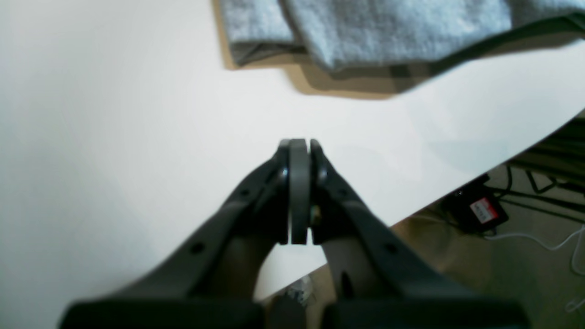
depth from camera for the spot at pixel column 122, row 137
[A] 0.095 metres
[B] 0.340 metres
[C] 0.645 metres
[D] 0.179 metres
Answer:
D
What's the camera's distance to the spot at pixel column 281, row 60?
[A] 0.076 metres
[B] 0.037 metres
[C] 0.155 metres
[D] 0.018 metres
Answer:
C
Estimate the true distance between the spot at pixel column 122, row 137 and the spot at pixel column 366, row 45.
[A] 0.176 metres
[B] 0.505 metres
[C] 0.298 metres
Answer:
A
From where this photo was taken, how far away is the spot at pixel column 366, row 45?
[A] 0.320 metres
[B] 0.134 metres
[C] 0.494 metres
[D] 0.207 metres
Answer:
B
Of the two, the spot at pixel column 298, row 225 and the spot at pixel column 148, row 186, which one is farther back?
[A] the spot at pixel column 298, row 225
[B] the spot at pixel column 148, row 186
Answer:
B
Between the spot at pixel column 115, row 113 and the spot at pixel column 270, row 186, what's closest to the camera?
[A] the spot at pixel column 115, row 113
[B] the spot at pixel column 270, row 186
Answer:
B
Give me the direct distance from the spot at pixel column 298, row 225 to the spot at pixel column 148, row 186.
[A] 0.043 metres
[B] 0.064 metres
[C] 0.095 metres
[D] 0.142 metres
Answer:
D
